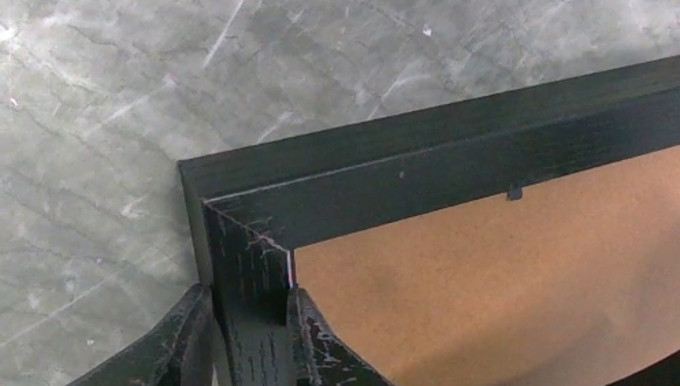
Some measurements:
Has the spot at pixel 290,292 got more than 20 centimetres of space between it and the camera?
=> No
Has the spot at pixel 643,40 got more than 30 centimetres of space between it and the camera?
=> No
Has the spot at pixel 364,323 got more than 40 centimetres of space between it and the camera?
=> No
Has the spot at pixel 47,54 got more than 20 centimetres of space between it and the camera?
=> No
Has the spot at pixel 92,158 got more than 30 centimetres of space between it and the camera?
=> No
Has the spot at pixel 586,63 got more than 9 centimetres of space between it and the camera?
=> Yes
